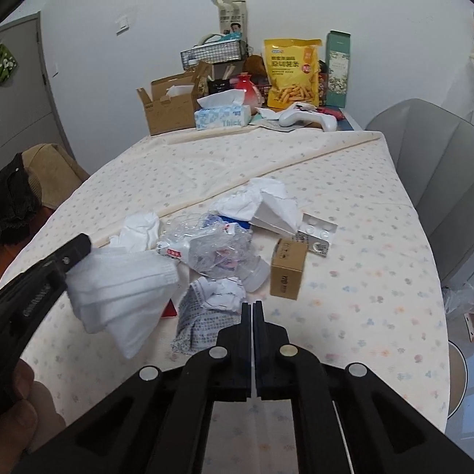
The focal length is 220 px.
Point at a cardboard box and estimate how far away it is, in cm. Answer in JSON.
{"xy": [287, 265], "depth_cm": 17.3}
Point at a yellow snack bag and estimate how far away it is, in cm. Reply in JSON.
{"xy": [291, 59], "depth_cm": 55.4}
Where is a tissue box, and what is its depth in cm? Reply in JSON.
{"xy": [226, 116], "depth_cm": 50.5}
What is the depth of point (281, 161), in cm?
36.3
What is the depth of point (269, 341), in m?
0.087
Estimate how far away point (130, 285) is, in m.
0.150
